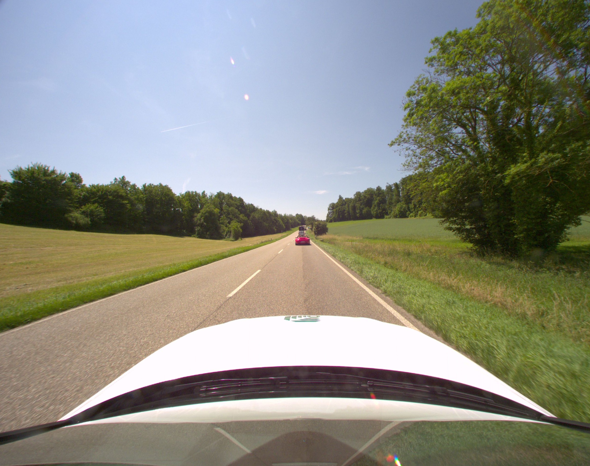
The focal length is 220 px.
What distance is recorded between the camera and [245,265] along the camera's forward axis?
11.4 metres

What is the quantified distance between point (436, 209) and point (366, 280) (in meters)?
21.1

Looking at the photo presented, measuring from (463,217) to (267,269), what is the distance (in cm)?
2063

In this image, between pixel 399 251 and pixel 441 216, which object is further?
pixel 441 216

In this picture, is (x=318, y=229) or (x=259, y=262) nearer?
(x=259, y=262)

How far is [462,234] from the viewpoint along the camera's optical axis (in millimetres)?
22053

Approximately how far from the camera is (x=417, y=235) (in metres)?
40.1

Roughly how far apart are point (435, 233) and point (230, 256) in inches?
1661

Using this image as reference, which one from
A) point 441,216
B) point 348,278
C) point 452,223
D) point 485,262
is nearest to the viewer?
point 348,278

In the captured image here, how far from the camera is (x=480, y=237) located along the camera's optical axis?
19036 millimetres

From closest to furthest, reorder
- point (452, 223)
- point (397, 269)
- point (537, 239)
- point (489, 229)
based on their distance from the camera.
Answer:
1. point (397, 269)
2. point (537, 239)
3. point (489, 229)
4. point (452, 223)

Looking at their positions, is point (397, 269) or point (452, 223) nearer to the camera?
point (397, 269)

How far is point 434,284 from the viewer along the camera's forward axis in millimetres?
8800

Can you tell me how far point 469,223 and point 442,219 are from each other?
2094 millimetres

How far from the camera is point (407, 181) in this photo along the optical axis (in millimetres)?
22494

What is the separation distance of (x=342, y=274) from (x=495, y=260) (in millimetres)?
13813

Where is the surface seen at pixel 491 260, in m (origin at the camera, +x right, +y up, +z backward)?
(12.90, -1.92, -14.81)

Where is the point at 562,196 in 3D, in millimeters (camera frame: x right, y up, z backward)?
(17818, 2386, -14922)

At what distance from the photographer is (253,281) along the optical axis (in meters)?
7.30

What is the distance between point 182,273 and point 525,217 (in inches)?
903

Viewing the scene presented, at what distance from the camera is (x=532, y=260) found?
1442cm

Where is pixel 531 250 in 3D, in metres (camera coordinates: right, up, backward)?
(17.55, -1.40, -16.68)

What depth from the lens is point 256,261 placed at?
12867 mm
